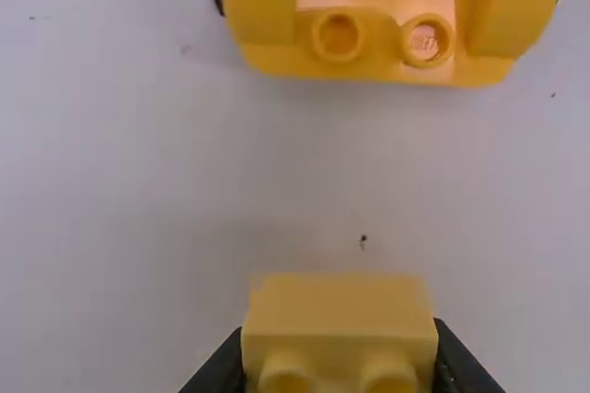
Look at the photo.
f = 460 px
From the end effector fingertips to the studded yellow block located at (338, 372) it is 1.9 cm.
